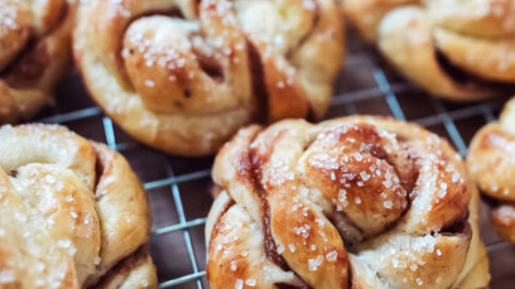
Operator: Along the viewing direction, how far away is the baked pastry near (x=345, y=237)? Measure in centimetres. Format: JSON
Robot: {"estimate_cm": 31.0}
